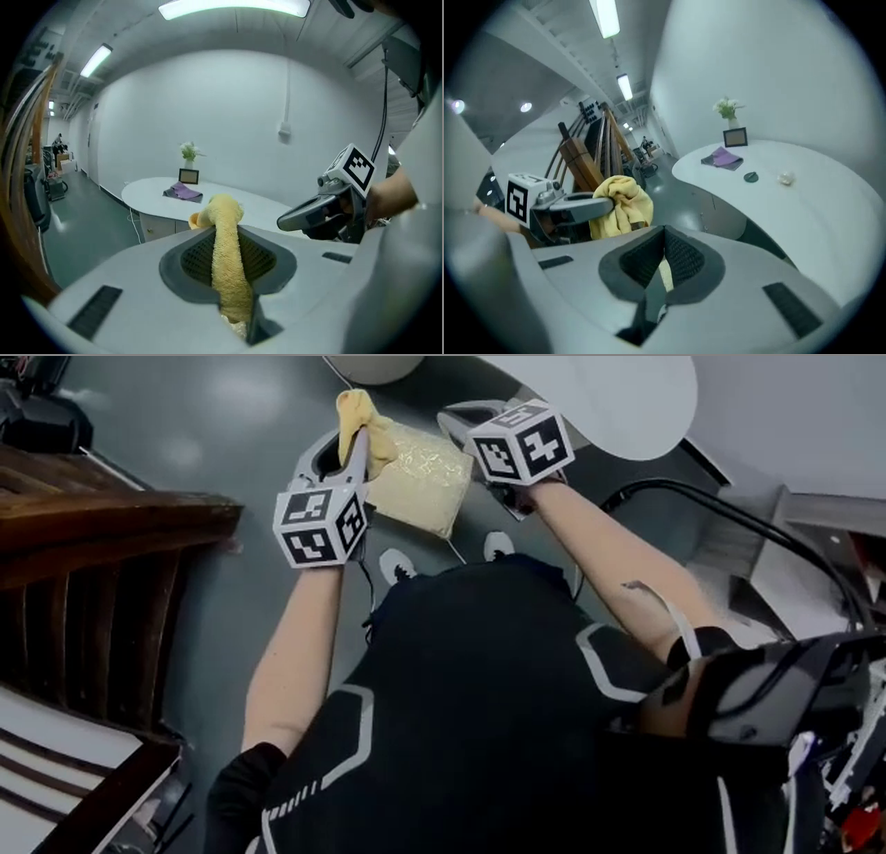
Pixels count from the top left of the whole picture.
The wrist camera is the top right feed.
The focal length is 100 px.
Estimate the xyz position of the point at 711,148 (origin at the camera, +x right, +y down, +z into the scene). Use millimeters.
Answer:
(355, -212, 754)

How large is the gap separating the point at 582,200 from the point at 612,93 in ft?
10.82

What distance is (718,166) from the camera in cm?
48.8

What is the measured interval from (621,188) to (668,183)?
2.12m

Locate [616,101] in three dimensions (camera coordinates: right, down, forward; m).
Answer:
(-1.529, -2.308, 2.659)

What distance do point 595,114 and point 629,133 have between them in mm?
1789

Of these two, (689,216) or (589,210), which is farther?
(689,216)

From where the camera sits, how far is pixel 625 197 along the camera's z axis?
0.575 feet

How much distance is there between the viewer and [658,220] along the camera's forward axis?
55.70 inches

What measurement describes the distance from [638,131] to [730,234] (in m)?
4.98

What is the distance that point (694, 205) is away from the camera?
4.539 feet

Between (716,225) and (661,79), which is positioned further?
(661,79)

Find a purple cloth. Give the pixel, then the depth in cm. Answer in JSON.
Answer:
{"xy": [725, 158], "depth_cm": 49.9}

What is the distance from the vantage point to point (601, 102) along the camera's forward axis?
2.09 m

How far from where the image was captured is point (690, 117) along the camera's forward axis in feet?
4.29

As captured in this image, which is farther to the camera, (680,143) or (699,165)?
(680,143)

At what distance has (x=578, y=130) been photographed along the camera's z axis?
9.222 feet

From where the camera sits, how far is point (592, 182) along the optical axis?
733mm
